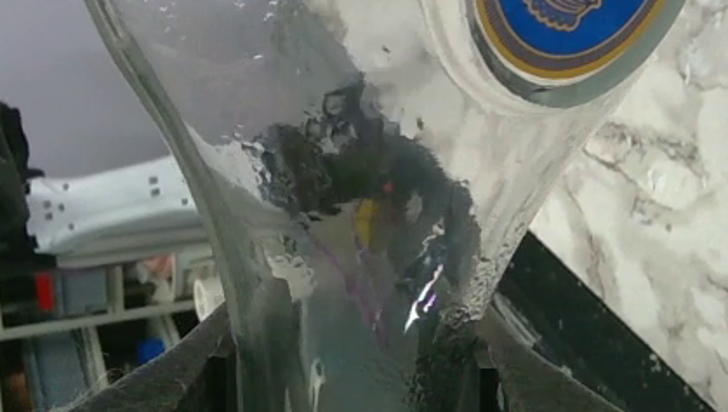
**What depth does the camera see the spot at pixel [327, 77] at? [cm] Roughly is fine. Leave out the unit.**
8

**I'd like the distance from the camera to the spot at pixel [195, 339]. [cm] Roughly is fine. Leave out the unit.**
11

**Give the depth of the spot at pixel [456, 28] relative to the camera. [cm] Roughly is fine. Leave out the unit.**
8

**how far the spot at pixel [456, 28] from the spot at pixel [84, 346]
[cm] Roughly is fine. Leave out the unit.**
286

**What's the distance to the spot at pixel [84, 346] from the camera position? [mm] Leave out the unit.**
2713

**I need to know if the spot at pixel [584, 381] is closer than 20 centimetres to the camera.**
no

